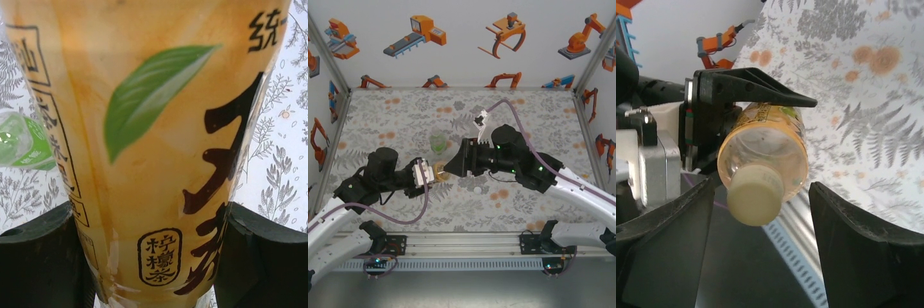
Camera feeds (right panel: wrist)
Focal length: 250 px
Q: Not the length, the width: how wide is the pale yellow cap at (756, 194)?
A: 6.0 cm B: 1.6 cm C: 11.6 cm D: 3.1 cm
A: D
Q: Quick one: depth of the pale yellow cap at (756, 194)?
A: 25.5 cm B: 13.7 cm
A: B
